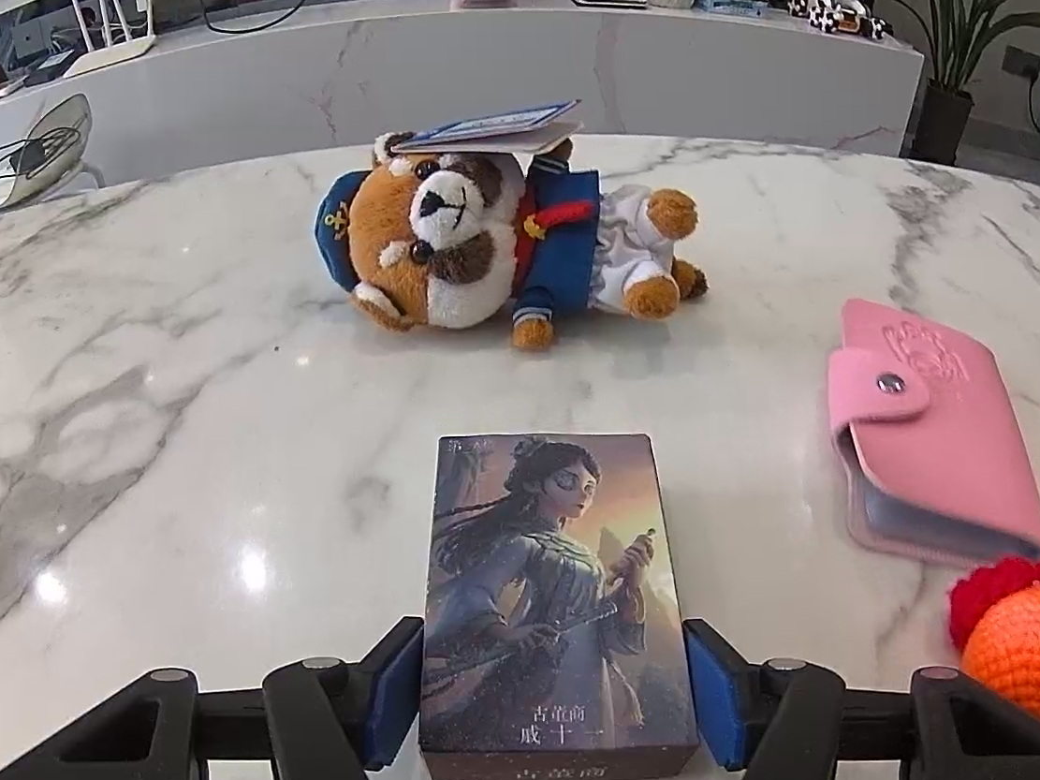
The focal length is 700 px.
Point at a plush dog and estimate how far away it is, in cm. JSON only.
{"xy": [432, 241], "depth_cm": 21.0}
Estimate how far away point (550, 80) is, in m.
1.207
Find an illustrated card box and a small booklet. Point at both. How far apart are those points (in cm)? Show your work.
Illustrated card box: pixel (556, 671), depth ≈ 12.8 cm
Small booklet: pixel (525, 131), depth ≈ 19.8 cm
Difference in the image plane ≈ 14.2 cm
Depth difference = 19.8 - 12.8 = 7.0 cm
Straight-line distance = √(difference in the image plane² + depth difference²) = √(14.2² + 7.0²) = 15.8 cm
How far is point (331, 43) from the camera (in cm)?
106.8
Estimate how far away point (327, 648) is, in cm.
16.2
